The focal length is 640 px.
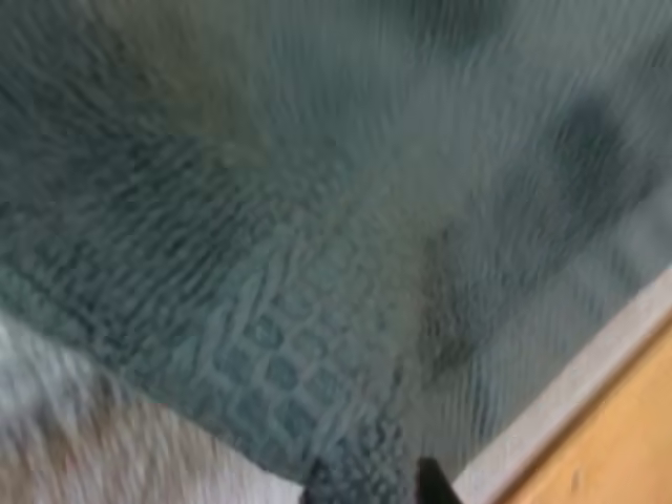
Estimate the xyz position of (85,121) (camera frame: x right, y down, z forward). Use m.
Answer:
(-0.040, -0.021, 0.097)

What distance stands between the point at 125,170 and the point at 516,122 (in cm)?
8.7

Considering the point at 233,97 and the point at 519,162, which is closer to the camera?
the point at 233,97

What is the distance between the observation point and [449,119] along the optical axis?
0.135 meters

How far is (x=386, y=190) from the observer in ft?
0.419

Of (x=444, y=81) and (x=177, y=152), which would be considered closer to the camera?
(x=177, y=152)

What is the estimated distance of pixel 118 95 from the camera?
0.098 metres

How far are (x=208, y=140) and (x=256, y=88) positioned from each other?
1.3 centimetres

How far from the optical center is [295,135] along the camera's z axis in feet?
0.382

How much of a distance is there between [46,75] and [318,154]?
0.047 meters

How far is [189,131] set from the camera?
0.344 feet

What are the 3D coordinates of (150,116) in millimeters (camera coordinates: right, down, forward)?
(-31, -23, 102)

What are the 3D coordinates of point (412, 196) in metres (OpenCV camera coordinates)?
(0.013, -0.013, 0.132)

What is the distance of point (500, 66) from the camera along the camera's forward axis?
14.1 centimetres

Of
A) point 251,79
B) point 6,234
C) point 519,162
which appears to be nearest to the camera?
point 6,234

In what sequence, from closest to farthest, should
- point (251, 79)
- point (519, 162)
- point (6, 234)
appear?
point (6, 234) < point (251, 79) < point (519, 162)

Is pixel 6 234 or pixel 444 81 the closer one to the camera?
pixel 6 234

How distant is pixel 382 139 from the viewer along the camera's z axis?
0.417 ft

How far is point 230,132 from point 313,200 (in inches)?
0.73

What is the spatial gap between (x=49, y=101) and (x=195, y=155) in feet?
0.073

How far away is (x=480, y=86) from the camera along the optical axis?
0.138m

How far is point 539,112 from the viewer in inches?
5.85
